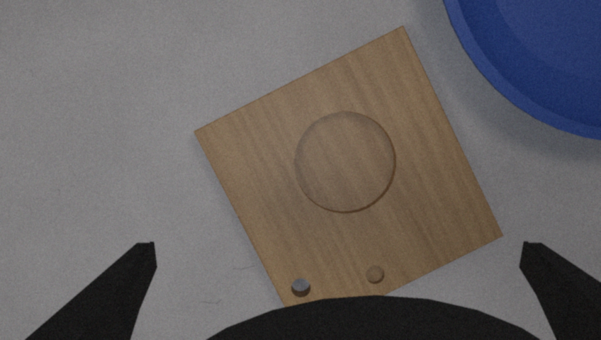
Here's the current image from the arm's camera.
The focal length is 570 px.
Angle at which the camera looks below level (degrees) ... 85 degrees
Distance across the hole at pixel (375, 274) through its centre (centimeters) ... 0.8 centimeters
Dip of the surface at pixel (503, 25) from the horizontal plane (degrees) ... 20 degrees
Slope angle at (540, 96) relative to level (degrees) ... 37 degrees
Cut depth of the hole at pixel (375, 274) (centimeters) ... 0.4 centimeters
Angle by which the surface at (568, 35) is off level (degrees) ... 0 degrees
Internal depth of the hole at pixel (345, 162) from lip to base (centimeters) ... 0.6 centimeters
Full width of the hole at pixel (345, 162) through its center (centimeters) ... 4.0 centimeters
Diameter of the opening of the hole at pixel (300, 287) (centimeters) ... 0.8 centimeters
